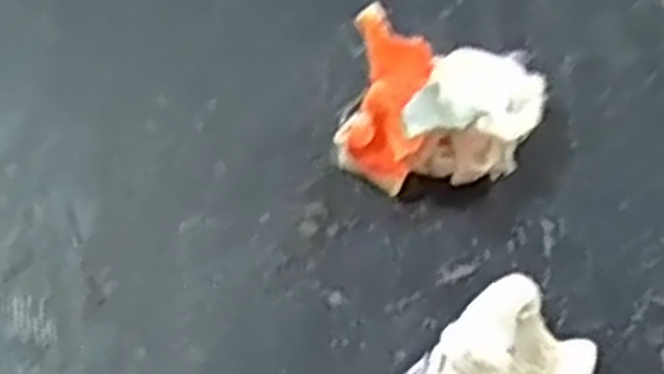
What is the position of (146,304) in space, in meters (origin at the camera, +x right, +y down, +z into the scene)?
(-0.059, 0.038, 0.344)

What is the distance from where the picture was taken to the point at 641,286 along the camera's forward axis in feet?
1.104

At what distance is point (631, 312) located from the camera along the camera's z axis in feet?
1.096

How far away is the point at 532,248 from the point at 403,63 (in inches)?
2.91

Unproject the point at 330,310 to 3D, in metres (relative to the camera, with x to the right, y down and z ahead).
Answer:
(0.000, 0.040, 0.340)

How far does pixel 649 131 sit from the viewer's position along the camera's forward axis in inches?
13.81

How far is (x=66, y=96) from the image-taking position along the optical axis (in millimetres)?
368

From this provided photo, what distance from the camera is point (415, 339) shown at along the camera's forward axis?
0.335 meters

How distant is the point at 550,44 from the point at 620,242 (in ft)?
0.239

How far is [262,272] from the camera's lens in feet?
1.136

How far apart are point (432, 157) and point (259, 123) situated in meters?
0.063

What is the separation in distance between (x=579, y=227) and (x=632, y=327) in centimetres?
3.7

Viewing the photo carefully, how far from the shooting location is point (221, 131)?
1.187ft

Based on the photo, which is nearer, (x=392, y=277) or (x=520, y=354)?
(x=520, y=354)

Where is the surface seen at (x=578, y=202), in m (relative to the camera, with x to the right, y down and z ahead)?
(0.081, 0.005, 0.345)

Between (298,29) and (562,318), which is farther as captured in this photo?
(298,29)

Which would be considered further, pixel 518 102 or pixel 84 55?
pixel 84 55

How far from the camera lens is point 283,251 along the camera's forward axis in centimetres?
34.8

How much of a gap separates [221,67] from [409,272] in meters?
0.097

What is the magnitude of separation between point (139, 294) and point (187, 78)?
7.6 centimetres

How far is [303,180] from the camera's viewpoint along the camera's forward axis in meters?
0.354
